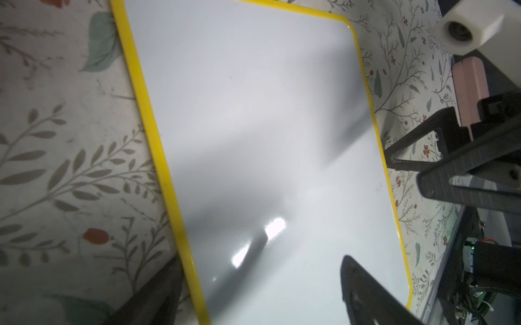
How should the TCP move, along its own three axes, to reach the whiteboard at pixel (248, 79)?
left 0.8 cm / up 7.9 cm / forward 7.4 cm

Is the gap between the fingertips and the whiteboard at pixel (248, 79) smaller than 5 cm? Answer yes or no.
no

